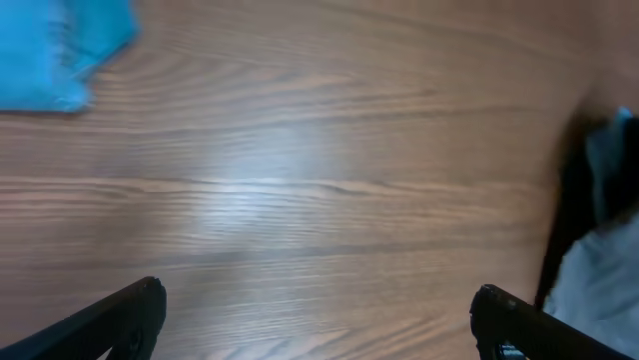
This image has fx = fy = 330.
As viewed from the wrist camera, by how much is the cloth @ x=63, y=35 above or below the gripper's line in cm? Use a full sentence. The vertical component of the cloth @ x=63, y=35's offset from the gripper axis, in the wrist image, is 6.4 cm up.
how far left-right is the cloth @ x=63, y=35 relative to the hand
Answer in cm. Use a full sentence. For the fingers to line up with the cloth @ x=63, y=35, the hand should shift 19.6 cm to the left.
What advance is still needed to bring the fingertips level with the cloth @ x=63, y=35 in cm? Use a full sentence. The approach-axis offset between the TCP and the cloth @ x=63, y=35 is 19.6 cm.
